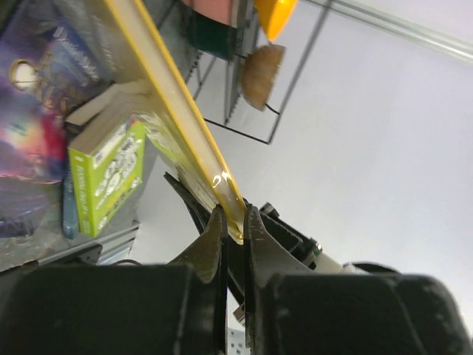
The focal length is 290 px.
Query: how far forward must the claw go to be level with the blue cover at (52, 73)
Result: approximately 16.9 cm
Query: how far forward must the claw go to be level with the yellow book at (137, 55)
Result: approximately 1.8 cm
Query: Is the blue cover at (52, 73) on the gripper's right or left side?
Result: left
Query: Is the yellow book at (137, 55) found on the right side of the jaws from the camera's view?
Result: no
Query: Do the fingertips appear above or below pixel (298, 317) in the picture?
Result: above
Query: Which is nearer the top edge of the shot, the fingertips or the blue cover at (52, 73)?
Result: the blue cover at (52, 73)
